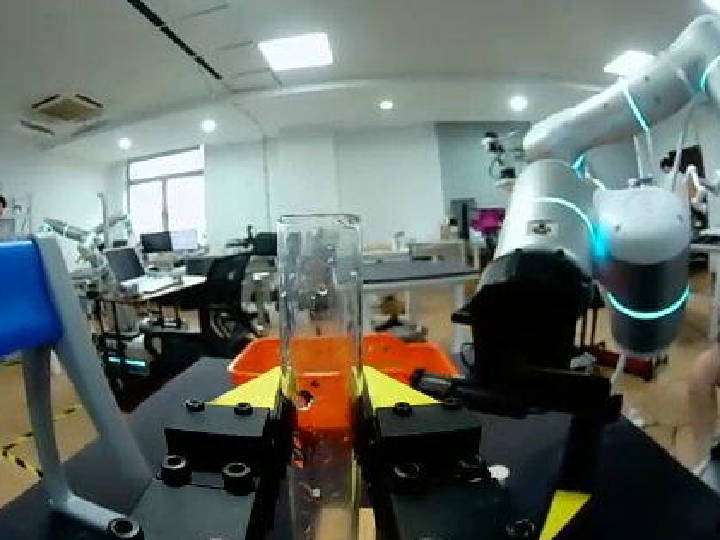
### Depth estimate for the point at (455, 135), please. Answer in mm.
Approx. 5180 mm

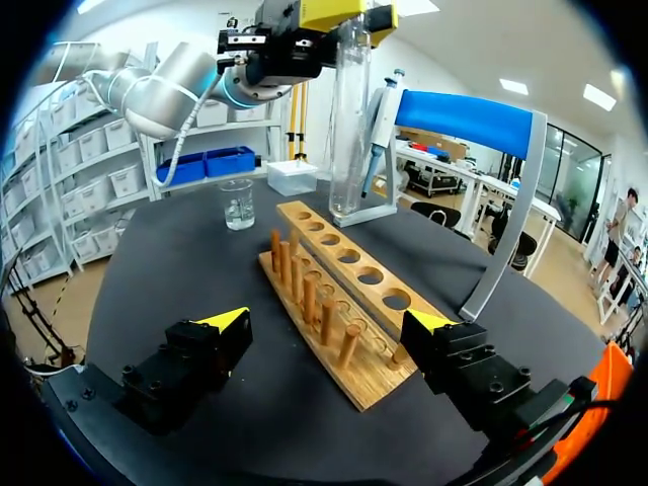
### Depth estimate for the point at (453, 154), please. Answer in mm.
Approx. 2781 mm

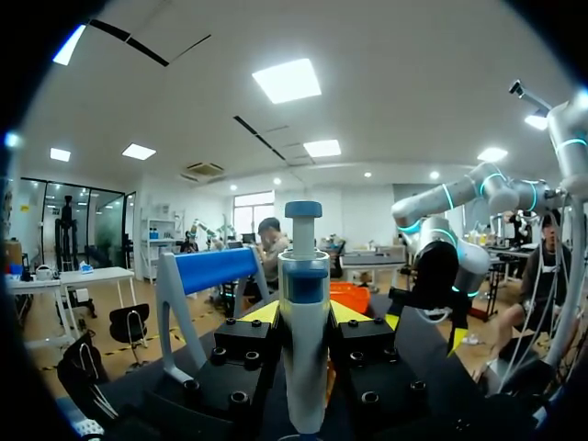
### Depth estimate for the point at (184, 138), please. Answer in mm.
Approx. 2465 mm

